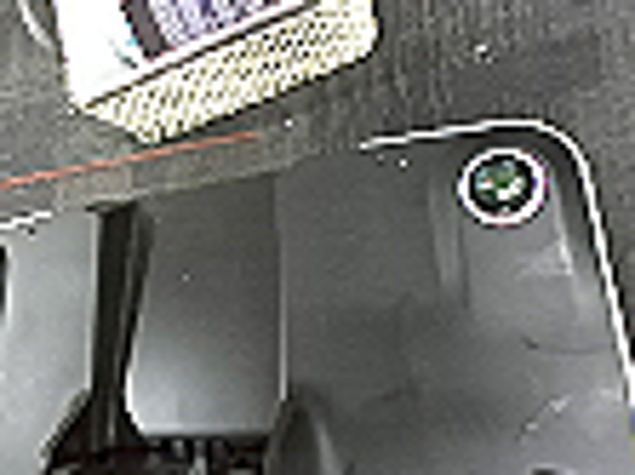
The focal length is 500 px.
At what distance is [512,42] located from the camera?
0.642 metres

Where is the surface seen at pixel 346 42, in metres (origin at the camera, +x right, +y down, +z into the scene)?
(0.035, -0.246, 0.643)

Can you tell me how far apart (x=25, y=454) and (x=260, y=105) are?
0.533m

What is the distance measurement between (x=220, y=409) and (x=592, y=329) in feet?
0.954

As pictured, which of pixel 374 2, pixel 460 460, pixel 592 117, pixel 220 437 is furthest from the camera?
pixel 374 2

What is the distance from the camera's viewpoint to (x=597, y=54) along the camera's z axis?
2.007 ft

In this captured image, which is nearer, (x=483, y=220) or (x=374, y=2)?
(x=483, y=220)

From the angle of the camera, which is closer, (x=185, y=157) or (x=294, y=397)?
(x=294, y=397)

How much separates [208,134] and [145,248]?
308 mm

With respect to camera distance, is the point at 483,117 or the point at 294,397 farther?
the point at 483,117

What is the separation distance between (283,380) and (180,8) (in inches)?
20.33

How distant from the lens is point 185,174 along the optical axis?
2.525 ft

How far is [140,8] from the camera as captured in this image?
65.7cm

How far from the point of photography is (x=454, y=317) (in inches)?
13.82

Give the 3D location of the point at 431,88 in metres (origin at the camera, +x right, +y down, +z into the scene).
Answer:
(0.147, -0.193, 0.667)

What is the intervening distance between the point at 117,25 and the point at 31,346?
1.703 feet

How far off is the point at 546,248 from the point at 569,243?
0.014m

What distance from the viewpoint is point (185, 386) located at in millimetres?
444

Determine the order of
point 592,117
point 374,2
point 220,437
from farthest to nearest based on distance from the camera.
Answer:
point 374,2, point 592,117, point 220,437

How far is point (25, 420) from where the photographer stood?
1.496 ft

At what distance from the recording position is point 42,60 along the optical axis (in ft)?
2.904

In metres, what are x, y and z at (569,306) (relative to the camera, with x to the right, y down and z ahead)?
(0.158, 0.044, 0.328)

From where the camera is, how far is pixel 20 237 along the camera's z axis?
51.7 cm
